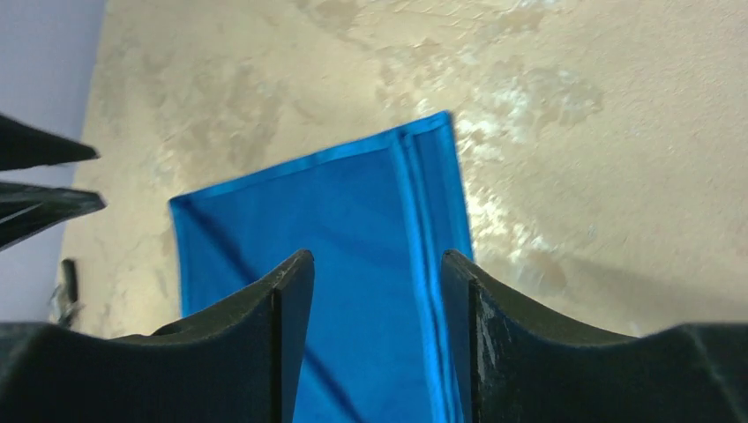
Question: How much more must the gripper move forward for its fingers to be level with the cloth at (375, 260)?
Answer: 0.045 m.

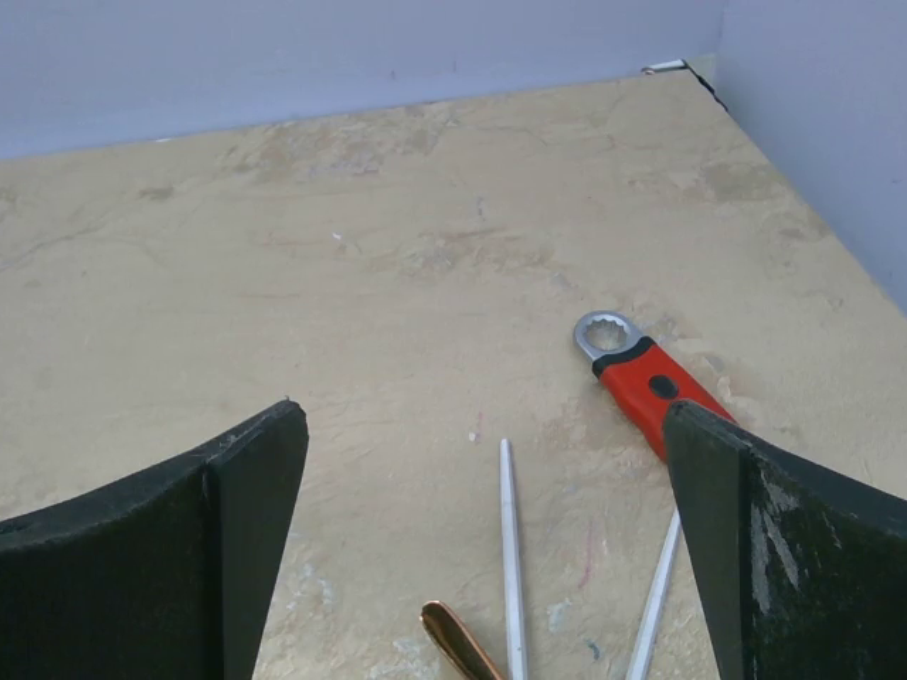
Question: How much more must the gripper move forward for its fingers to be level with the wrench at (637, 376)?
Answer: 0.081 m.

